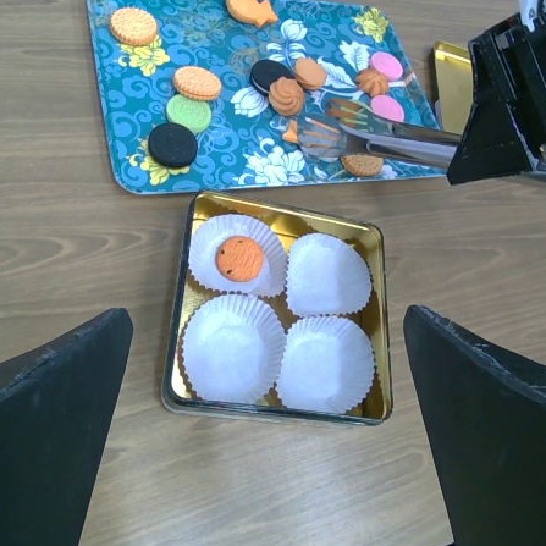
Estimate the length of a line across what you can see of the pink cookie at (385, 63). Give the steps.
Actual span ~ 4.3 cm
Endpoints: (374, 55), (401, 75)
Span in the image = sqrt((401 - 374)**2 + (75 - 55)**2) = 34 px
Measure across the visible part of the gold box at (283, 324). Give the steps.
Actual span ~ 18.0 cm
Endpoints: (274, 420), (296, 208)
Span in the image = sqrt((296 - 274)**2 + (420 - 208)**2) = 213 px
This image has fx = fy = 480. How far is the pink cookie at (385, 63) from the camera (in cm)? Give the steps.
Depth = focal length * actual span / span in the image = 480 * 4.3 / 34 = 60.7 cm
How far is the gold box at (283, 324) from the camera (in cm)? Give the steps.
Depth = focal length * actual span / span in the image = 480 * 18.0 / 213 = 40.6 cm
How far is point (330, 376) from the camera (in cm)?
40.2
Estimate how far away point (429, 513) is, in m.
0.388
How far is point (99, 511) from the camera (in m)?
0.320
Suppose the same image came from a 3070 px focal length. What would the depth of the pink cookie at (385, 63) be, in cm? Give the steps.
Depth = focal length * actual span / span in the image = 3070 * 4.3 / 34 = 388.3 cm
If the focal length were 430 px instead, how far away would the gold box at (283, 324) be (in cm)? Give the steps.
Depth = focal length * actual span / span in the image = 430 * 18.0 / 213 = 36.3 cm
